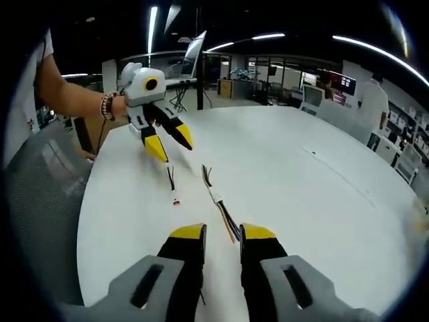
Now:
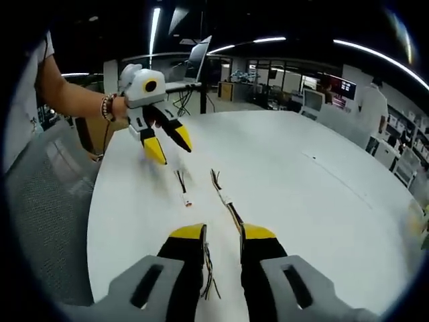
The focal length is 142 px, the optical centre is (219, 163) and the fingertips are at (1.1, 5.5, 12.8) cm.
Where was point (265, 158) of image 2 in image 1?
[262, 154]
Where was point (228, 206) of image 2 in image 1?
[218, 204]
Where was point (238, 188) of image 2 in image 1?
[234, 185]
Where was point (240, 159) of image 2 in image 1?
[236, 155]
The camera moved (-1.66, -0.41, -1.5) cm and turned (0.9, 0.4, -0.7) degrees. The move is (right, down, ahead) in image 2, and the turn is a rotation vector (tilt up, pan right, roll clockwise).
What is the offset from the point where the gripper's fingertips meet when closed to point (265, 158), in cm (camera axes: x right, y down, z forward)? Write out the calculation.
Same point in image 1: (262, 154)
Lens distortion: small
Corrected for the turn = (262, 154) rotated by (-0.9, -0.4, 0.7) degrees = (261, 157)
Disparity in x = 261 - 265 = -4 px, too small to triangulate
Depth by eye ~ 35.3 cm
Right of the camera ~ 11.8 cm
Down from the camera ~ -1.2 cm
Offset = (right, down, depth) - fingertips = (11.8, -1.2, 35.3) - (1.1, 5.5, 12.8) = (10.7, -6.7, 22.5) cm
Would the fingertips close on that exact spot? no
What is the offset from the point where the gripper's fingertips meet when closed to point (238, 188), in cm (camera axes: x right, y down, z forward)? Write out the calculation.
Same point in image 1: (234, 185)
Lens distortion: small
Corrected for the turn = (234, 185) rotated by (-0.9, -0.4, 0.7) degrees = (233, 187)
Disparity in x = 233 - 238 = -5 px, too small to triangulate
Depth by eye ~ 26.2 cm
Right of the camera ~ 3.6 cm
Down from the camera ~ 4.8 cm
Offset = (right, down, depth) - fingertips = (3.6, 4.8, 26.2) - (1.1, 5.5, 12.8) = (2.5, -0.7, 13.4) cm
Would the fingertips close on that exact spot? no
